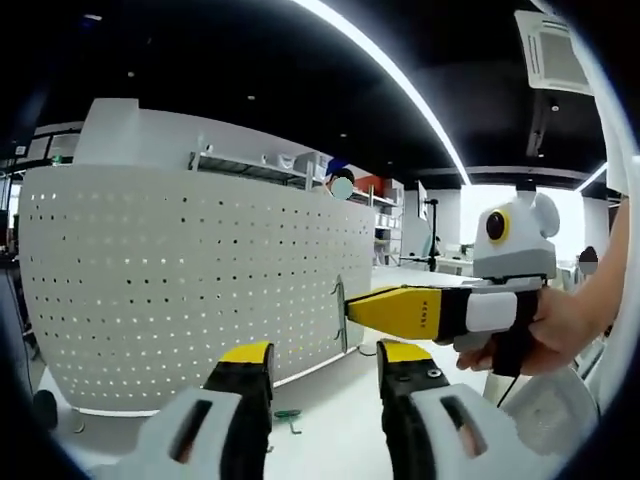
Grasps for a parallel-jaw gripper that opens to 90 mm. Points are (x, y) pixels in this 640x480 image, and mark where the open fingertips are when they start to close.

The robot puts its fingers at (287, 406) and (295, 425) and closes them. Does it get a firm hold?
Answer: Yes

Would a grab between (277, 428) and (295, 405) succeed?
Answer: Yes

